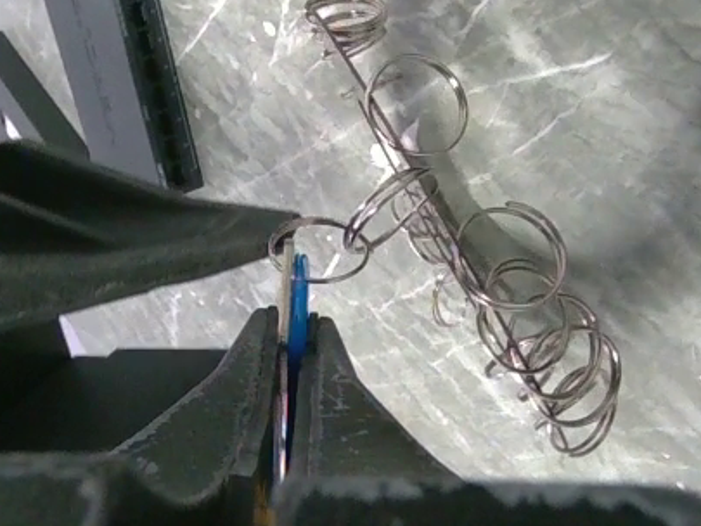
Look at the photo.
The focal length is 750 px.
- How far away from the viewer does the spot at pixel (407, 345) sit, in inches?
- 13.1 inches
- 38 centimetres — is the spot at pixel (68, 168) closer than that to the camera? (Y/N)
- Y
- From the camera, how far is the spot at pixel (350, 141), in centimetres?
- 30.6 centimetres
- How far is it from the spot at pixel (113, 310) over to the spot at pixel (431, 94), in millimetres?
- 482 millimetres
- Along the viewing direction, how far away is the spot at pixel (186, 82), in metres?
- 0.392 metres
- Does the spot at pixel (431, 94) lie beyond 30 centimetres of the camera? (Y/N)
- N
